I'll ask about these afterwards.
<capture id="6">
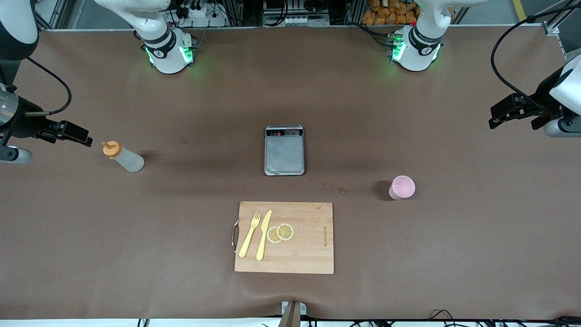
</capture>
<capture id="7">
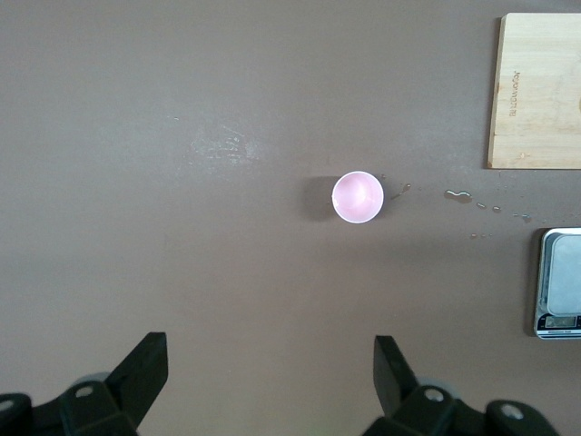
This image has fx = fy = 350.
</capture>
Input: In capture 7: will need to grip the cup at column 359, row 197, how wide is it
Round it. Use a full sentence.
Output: The real-world width of the cup at column 359, row 197 is close to 8 cm.
